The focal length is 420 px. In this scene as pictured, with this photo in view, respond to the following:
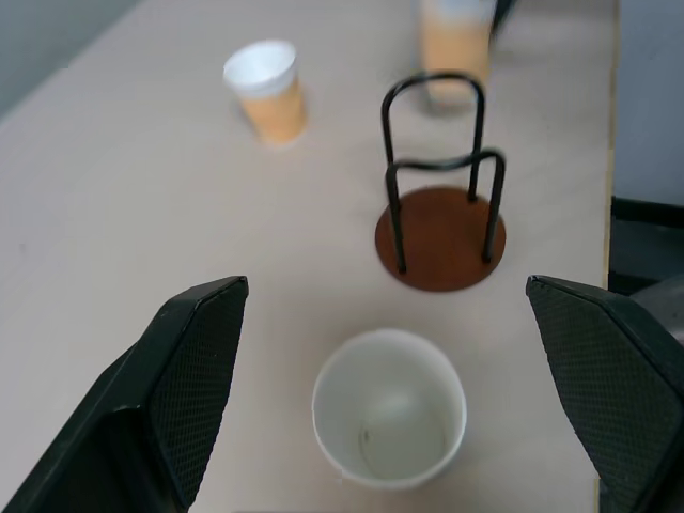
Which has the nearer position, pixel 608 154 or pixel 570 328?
pixel 570 328

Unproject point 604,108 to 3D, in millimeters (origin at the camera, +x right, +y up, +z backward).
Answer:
(246, 141, -391)

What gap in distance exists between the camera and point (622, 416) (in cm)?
6.9

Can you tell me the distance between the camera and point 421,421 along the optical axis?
257 mm

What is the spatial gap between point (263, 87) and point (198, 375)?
14.27 inches

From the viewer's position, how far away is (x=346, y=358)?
223mm

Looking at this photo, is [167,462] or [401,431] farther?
[401,431]

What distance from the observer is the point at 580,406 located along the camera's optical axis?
0.081 meters

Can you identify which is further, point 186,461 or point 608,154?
point 608,154

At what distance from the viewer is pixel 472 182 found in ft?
1.134

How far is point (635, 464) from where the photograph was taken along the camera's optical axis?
0.066 meters

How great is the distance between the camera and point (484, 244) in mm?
315

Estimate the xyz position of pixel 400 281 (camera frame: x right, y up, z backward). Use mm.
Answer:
(46, -18, -332)

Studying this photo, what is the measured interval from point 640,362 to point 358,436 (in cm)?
21.6

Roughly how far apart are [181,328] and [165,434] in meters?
0.016

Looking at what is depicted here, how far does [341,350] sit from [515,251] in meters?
0.181

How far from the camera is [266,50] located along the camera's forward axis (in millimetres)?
412

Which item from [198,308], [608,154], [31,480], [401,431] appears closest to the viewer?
[31,480]

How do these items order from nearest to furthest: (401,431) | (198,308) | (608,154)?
1. (198,308)
2. (401,431)
3. (608,154)

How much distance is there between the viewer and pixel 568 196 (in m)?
0.347

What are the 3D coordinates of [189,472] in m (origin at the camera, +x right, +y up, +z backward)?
(-0.025, -0.036, -0.069)

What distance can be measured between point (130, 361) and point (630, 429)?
0.263 ft
